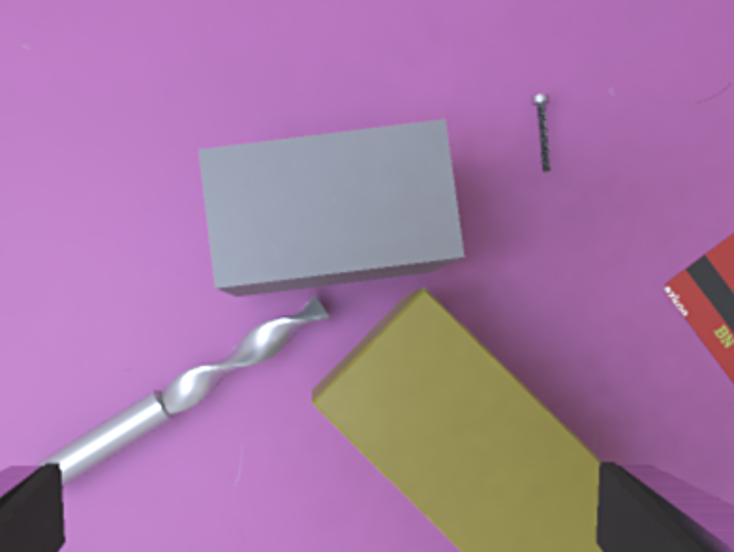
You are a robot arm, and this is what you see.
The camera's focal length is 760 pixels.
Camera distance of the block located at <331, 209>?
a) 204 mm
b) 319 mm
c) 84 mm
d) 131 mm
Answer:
a) 204 mm
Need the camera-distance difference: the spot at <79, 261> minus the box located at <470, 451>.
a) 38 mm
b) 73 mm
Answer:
a) 38 mm
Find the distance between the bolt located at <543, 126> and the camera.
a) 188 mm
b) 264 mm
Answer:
b) 264 mm
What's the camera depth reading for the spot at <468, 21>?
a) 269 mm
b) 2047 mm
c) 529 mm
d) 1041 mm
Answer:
a) 269 mm
